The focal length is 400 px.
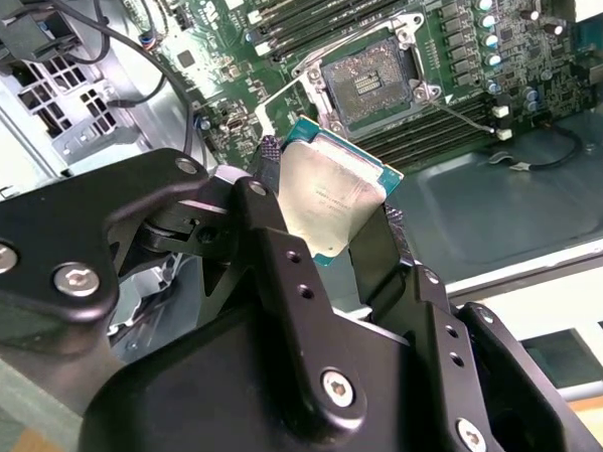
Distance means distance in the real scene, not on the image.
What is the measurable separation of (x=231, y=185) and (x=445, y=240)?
200mm

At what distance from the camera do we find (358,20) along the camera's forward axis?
28.6cm

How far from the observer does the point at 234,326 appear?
0.073 metres

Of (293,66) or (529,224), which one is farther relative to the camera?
(293,66)

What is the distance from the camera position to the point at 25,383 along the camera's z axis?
5.7 cm

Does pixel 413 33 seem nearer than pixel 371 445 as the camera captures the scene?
No

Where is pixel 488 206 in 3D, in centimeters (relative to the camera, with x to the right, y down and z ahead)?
(13.4, -1.4, 28.8)

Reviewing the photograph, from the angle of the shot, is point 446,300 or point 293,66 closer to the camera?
point 446,300

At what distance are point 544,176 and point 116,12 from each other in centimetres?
34.0

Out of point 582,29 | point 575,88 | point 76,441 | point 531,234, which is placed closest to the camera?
point 76,441

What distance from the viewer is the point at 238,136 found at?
0.338 meters

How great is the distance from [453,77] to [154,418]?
322 millimetres

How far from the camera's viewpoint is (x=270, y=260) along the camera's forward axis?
3.27 inches

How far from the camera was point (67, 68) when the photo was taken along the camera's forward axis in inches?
11.77

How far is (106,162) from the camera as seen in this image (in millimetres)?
264

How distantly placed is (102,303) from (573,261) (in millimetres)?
240

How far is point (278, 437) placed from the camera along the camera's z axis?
0.194 feet

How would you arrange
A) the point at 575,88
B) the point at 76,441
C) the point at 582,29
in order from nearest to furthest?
the point at 76,441 < the point at 582,29 < the point at 575,88

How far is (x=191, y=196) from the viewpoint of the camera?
0.335ft

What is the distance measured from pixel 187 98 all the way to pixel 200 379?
28.7 centimetres

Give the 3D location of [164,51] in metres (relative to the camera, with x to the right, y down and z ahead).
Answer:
(-0.105, -0.133, 0.300)

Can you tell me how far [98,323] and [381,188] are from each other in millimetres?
107

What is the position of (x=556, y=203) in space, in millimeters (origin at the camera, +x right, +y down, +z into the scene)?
(167, -15, 263)
